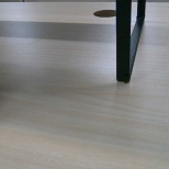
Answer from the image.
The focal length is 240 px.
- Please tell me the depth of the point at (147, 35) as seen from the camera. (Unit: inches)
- 17.5 inches
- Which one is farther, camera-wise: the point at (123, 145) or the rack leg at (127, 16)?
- The rack leg at (127, 16)
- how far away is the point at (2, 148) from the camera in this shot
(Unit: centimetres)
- 21.8 centimetres
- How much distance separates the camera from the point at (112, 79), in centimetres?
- 31.7 centimetres
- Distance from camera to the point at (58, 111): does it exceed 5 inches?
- Yes
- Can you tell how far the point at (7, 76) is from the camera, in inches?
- 13.2 inches
